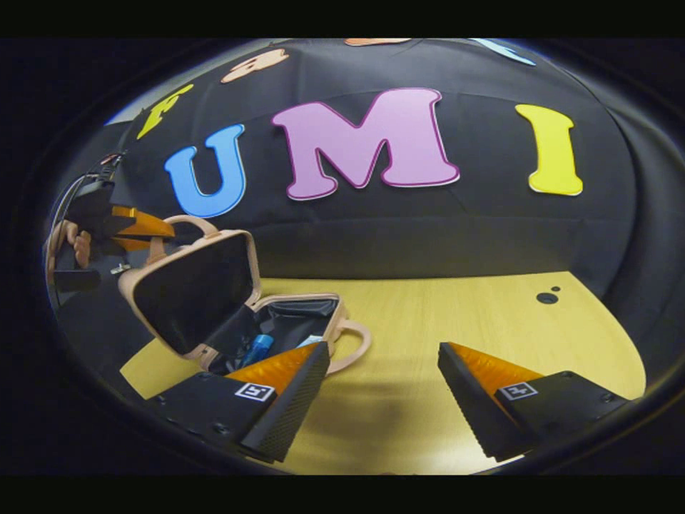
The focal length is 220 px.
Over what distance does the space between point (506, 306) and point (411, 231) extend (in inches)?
11.52

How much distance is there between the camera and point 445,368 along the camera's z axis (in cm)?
11.1

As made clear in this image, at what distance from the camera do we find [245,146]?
0.42 meters

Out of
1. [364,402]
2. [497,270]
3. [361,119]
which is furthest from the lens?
[497,270]

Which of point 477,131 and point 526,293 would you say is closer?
point 477,131

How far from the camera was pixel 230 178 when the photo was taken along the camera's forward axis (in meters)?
0.48

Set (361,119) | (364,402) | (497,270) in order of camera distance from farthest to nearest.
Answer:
(497,270) > (361,119) > (364,402)

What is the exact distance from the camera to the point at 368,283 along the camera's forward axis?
58.9cm

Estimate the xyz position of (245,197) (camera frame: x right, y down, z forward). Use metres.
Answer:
(-0.265, -0.182, 0.506)

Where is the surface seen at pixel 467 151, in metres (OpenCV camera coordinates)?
(0.228, -0.245, 0.318)

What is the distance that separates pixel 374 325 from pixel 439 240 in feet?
0.85

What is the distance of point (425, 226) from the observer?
1.468ft

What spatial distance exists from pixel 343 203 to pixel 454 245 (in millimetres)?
277

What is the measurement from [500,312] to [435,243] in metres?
0.23

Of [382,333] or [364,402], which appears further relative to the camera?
[382,333]

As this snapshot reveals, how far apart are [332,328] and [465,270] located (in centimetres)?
37.0

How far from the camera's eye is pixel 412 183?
15.52 inches

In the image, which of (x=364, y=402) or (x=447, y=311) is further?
(x=447, y=311)

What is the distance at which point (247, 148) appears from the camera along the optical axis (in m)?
0.42

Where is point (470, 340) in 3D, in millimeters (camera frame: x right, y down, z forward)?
(224, 167, 307)

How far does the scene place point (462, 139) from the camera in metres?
0.30

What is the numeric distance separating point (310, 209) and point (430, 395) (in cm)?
47.8

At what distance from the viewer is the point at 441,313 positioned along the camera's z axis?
1.315 ft
